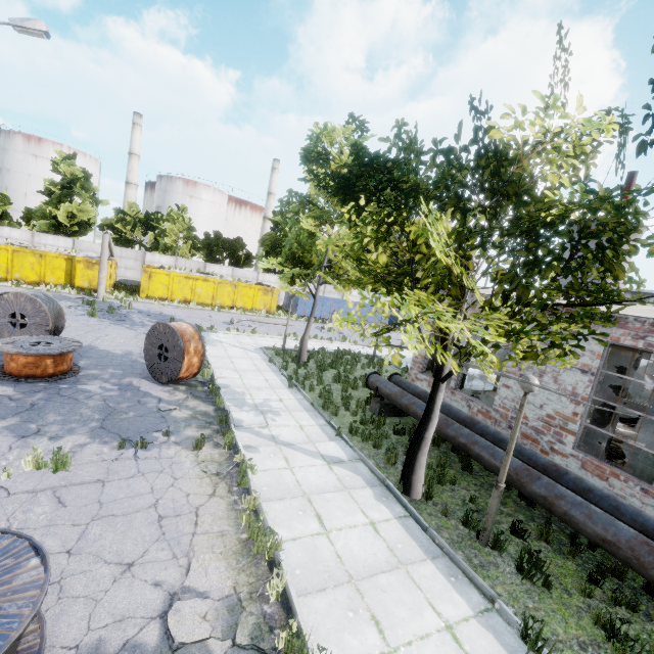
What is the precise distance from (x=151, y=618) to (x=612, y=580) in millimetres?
7882

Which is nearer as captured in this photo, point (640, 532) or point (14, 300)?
point (640, 532)

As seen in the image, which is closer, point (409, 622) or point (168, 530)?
point (409, 622)

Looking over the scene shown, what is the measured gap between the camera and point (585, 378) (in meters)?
9.05

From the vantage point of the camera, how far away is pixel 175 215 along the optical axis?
35188mm

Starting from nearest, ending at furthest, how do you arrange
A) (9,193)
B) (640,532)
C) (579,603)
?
(579,603), (640,532), (9,193)

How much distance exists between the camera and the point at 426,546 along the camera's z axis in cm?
611

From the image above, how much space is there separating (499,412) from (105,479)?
11252mm

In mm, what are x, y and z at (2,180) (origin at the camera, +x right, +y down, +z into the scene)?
(-49764, -22492, 50156)

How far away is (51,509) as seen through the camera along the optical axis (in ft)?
17.6

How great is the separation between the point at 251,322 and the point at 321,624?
2258cm

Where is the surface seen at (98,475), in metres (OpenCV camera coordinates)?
(-4.38, 2.85, 6.27)

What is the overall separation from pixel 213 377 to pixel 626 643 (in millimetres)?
12006

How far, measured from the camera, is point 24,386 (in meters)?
9.16

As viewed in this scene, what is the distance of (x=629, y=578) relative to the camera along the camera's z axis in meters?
6.25

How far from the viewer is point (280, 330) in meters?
24.8

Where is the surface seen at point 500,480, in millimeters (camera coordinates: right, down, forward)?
(3284, 2916, 6199)

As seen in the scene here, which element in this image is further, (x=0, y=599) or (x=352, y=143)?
(x=352, y=143)

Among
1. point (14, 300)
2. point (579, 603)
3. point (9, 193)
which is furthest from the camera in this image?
point (9, 193)

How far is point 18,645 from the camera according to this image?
11.6 ft

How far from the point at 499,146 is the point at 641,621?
7.76 m

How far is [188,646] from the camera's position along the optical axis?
382 cm

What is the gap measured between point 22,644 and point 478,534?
6.99 meters
